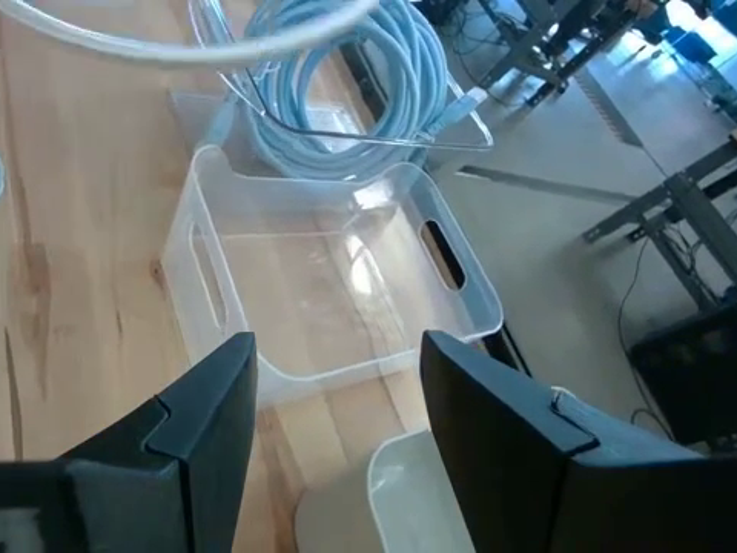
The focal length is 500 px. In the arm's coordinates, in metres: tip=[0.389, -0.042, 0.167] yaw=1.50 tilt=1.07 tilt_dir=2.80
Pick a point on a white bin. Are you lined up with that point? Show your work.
White bin: at (303, 263)
Spot straight below the gripper: (157, 514)
Error right in the image ≈ 0.077 m
Error up in the image ≈ 0.181 m
Image right, in the arm's axes = (cos(yaw), sin(yaw)) = (cos(1.50), sin(1.50)) = (0.071, 0.997)
Image up, in the arm's axes = (-sin(yaw), cos(yaw)) = (-0.997, 0.071)
Move = error right · image right + error up · image up = 0.077 · (0.071, 0.997) + 0.181 · (-0.997, 0.071) = (-0.175, 0.090) m
New position = tip + move = (0.389, -0.042) + (-0.175, 0.090) = (0.214, 0.048) m
Distance to move = √((-0.175)² + 0.090²) = 0.197 m
Lined up (within 0.02 m)? 0.197 ≥ 0.02, so no
